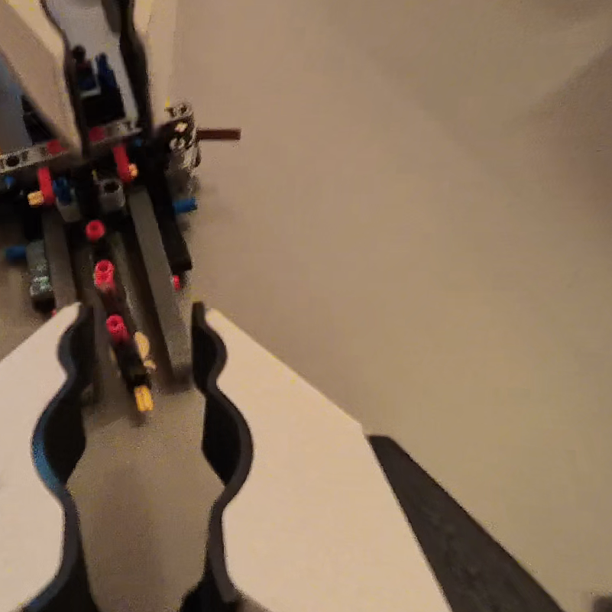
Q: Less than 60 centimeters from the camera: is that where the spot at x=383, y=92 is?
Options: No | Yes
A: Yes
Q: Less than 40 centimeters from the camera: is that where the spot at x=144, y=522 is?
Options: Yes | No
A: Yes
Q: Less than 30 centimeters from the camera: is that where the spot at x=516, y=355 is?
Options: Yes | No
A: Yes
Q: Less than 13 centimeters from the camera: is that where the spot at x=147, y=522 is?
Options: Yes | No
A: No
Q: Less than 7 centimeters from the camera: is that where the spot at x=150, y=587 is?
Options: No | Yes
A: No
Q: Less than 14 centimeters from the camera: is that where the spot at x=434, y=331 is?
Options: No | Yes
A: No
